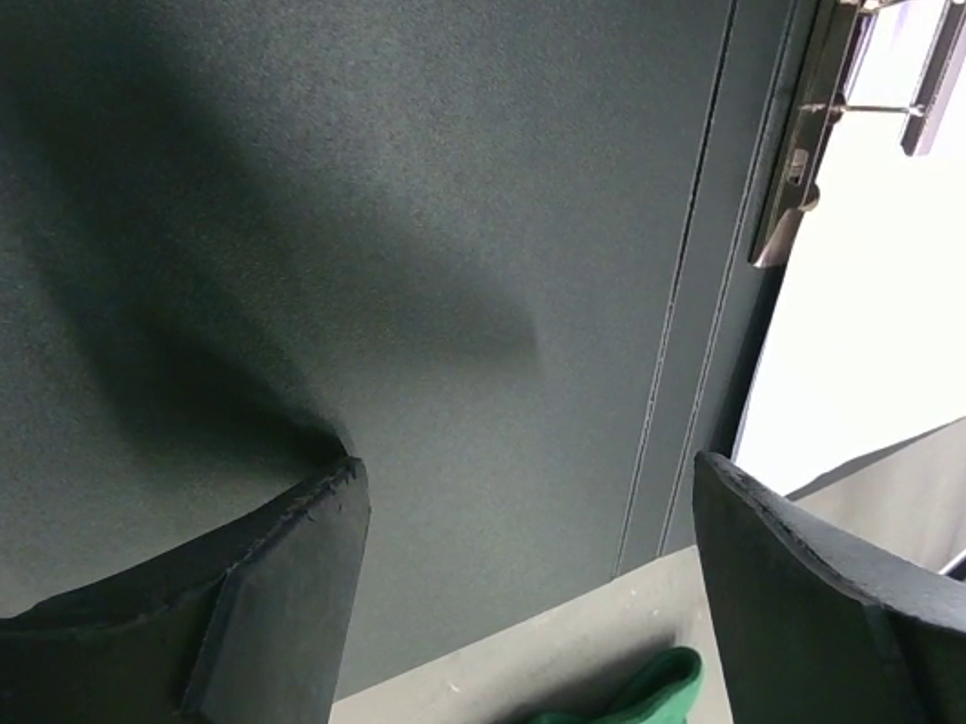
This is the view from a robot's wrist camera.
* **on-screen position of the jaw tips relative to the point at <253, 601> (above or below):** Above.
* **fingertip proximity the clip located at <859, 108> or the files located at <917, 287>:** The clip.
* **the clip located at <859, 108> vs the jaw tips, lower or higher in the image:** Higher.
